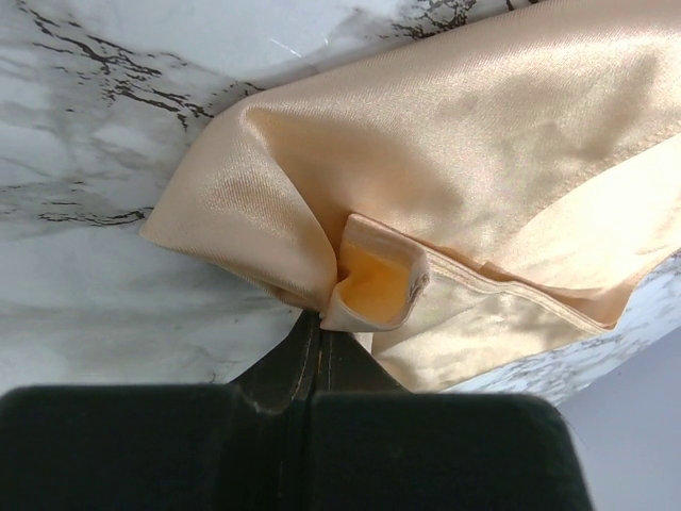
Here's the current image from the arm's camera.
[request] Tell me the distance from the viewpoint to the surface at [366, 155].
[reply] 11.3 centimeters
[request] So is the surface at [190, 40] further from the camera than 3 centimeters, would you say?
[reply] yes
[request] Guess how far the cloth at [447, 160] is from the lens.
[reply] 12.4 centimeters
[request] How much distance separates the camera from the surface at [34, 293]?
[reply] 10.9 centimeters
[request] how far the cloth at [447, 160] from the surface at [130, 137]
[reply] 8.5 centimeters
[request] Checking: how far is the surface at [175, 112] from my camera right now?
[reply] 8.7 centimeters
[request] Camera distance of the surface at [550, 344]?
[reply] 27.7 centimeters
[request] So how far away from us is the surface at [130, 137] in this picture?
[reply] 8.8 centimeters
